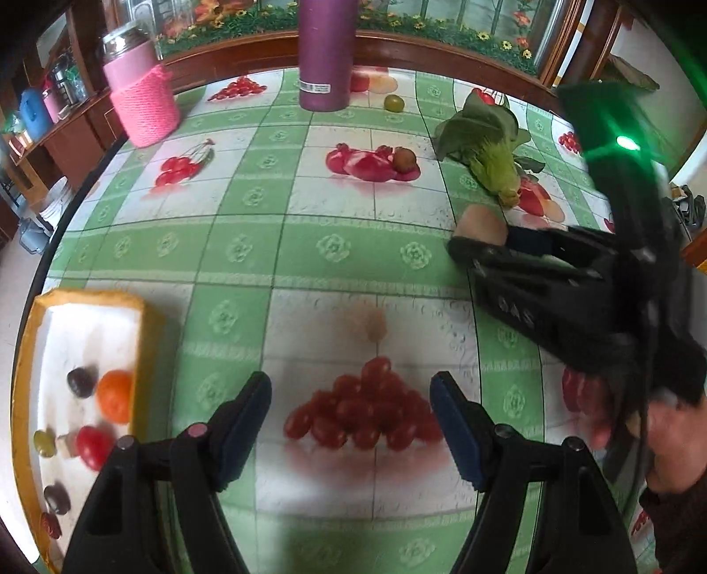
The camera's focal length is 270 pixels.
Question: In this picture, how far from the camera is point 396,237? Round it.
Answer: 8 inches

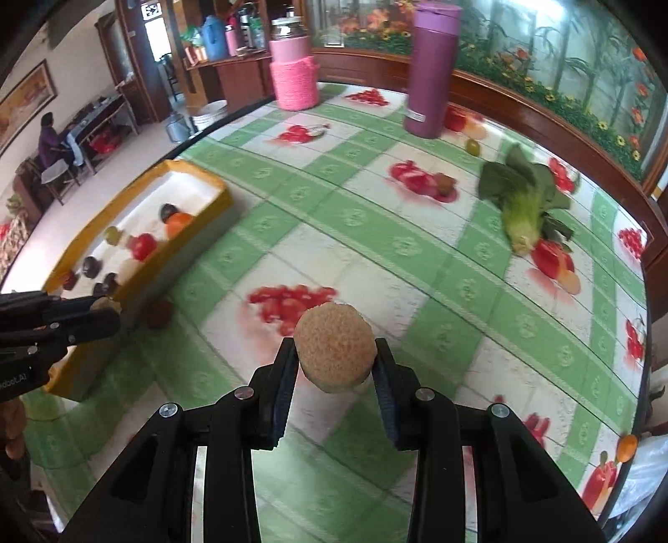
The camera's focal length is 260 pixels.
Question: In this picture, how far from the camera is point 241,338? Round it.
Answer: 7 inches

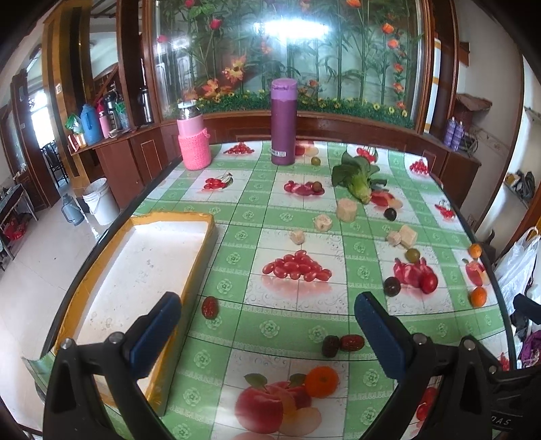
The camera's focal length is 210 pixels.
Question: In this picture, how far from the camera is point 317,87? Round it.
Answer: 40 inches

